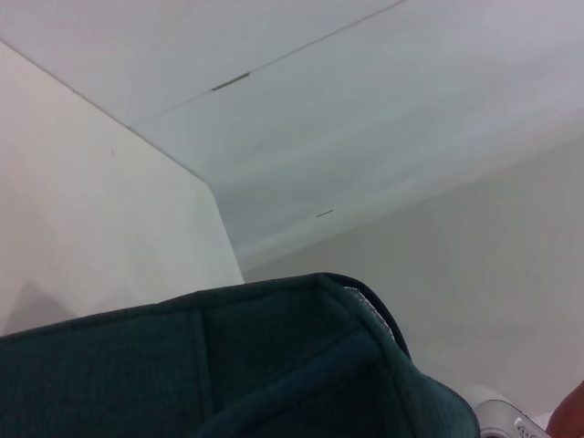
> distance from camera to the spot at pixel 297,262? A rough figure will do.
154 cm.
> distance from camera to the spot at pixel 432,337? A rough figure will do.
146 cm.
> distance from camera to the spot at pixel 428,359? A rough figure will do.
147 cm.
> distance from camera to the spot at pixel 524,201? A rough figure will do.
143 cm.
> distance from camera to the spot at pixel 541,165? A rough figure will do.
143 cm.
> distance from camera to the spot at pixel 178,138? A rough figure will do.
66 cm.
